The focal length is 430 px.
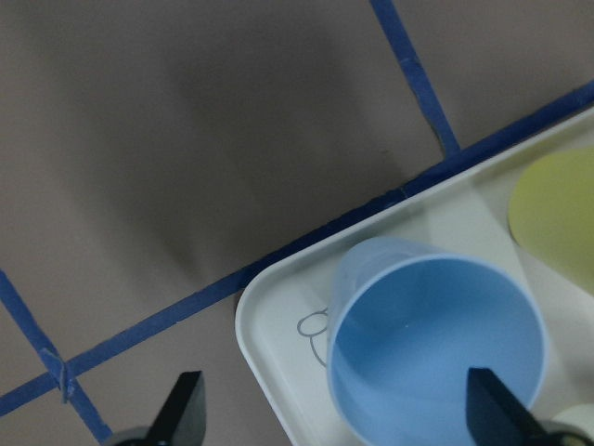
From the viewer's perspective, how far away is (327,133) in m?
0.22

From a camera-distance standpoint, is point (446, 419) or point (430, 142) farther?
point (430, 142)

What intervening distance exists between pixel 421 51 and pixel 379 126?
42 mm

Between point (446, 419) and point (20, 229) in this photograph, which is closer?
point (446, 419)

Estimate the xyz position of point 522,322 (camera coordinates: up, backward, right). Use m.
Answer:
(-0.036, -0.157, 0.081)

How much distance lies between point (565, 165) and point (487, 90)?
5.5 cm

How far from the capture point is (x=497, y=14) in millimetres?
211

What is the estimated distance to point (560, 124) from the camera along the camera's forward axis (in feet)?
0.72

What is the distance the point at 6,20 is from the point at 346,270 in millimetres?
199

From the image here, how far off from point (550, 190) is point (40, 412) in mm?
276

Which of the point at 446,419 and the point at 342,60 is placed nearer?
the point at 446,419

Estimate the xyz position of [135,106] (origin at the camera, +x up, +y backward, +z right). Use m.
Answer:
(0.058, -0.209, -0.080)

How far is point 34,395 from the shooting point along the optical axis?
22.8cm

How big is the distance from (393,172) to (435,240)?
1.62 inches

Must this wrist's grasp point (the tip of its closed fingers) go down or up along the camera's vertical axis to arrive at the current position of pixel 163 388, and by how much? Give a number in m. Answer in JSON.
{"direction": "down", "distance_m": 0.031}

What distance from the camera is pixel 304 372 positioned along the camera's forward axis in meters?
0.23

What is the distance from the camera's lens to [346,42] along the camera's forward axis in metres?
0.21

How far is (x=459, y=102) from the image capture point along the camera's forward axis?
0.22 m

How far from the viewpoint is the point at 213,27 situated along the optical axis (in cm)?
20.6

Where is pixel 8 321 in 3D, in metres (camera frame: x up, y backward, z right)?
(-0.050, -0.222, -0.150)

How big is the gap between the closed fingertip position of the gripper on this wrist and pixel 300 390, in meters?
0.08

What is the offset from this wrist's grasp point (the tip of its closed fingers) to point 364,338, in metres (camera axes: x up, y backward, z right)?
(-0.001, -0.060, 0.021)

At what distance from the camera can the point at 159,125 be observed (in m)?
0.21

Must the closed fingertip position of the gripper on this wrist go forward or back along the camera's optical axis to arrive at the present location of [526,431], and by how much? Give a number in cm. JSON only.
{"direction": "back", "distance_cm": 5.1}

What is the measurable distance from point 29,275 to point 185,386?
0.446 ft
